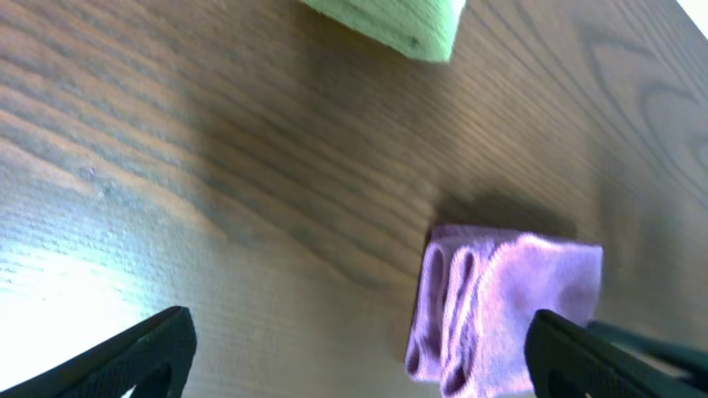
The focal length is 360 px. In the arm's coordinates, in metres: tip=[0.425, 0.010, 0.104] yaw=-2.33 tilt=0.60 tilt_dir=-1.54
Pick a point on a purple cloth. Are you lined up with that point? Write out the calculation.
Purple cloth: at (500, 274)
Where the gripper would land if lowered straight down: (265, 251)
Error right in the image ~ 0.125 m
Error up in the image ~ -0.014 m
Image right, in the arm's axes = (cos(yaw), sin(yaw)) = (cos(-2.33), sin(-2.33)) = (-0.688, -0.725)
Image up, in the arm's axes = (-sin(yaw), cos(yaw)) = (0.725, -0.688)
Move = error right * image right + error up * image up = 0.125 * (-0.688, -0.725) + (-0.014) * (0.725, -0.688) = (-0.096, -0.081) m
Target = tip + move = (0.425, 0.010) + (-0.096, -0.081) = (0.329, -0.071) m
Length of the move = sqrt((-0.096)**2 + (-0.081)**2) = 0.126 m
Lined up (within 0.02 m)? 0.126 >= 0.02, so no
